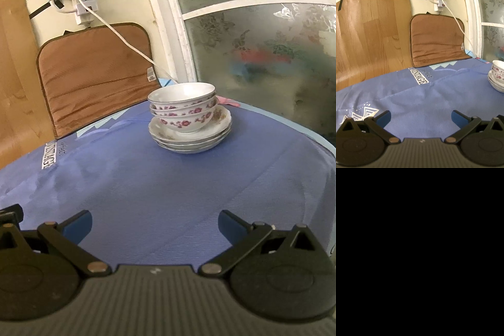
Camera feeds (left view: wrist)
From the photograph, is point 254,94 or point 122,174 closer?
point 122,174

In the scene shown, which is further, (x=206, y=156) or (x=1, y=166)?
(x=1, y=166)

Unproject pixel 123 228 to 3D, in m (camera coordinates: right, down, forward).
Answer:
(-0.042, 0.058, 0.172)

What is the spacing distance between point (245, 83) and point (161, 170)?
1.368ft

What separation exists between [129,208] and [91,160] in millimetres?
133

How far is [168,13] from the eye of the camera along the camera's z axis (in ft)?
1.65

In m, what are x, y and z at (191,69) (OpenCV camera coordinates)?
(0.085, -0.346, 0.613)

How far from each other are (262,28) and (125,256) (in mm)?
506

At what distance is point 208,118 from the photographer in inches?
8.93

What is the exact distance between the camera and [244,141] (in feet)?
0.80

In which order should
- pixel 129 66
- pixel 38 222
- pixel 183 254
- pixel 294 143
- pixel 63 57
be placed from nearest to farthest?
1. pixel 183 254
2. pixel 38 222
3. pixel 294 143
4. pixel 63 57
5. pixel 129 66

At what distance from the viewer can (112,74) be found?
530 millimetres

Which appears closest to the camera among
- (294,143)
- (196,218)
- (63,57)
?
(196,218)

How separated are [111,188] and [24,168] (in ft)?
0.93

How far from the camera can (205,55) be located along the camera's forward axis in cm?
53.7

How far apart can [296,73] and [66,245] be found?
487 millimetres

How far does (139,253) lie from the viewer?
0.488 ft

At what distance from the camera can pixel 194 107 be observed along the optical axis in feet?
0.68

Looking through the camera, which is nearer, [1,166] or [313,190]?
[313,190]

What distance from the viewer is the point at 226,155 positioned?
0.756 ft

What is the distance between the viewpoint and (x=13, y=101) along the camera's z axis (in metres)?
0.41

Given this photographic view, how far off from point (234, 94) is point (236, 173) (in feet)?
1.43

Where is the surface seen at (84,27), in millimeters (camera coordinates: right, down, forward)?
(-245, -427, 429)
